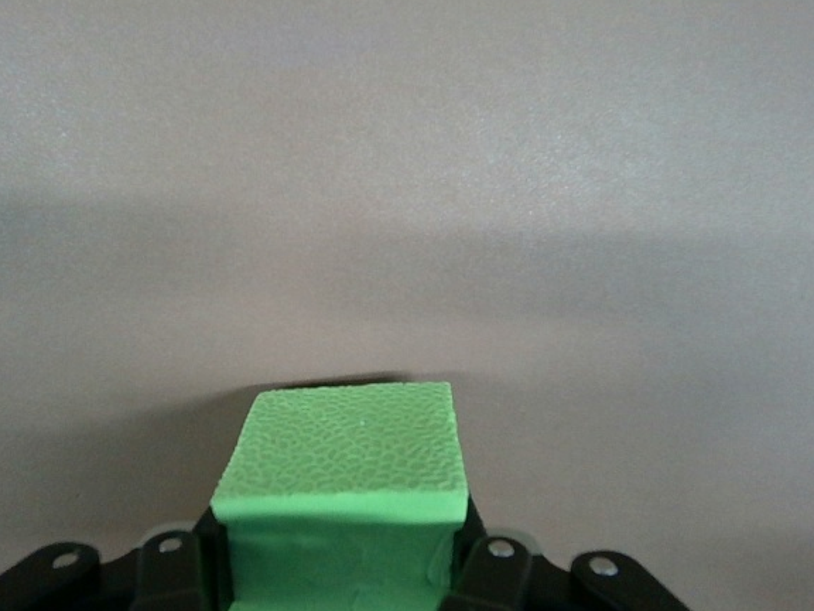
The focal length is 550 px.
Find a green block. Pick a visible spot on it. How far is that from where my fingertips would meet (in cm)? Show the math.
Where the fingertips would meet: at (348, 514), depth ≈ 16.4 cm
Green block: at (339, 498), depth ≈ 12.0 cm
Ahead = object depth - fingertip depth = 12.0 - 16.4 = -4.4 cm
Right of the fingertips ≈ 0.1 cm
Down from the fingertips ≈ -2.0 cm
Straight-line distance = √(ahead² + right² + down²) = √((-4.4)² + 0.1² + (-2.0)²) = 4.8 cm
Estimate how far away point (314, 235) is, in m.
0.18
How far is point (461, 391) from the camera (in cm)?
19.5
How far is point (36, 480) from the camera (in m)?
0.17
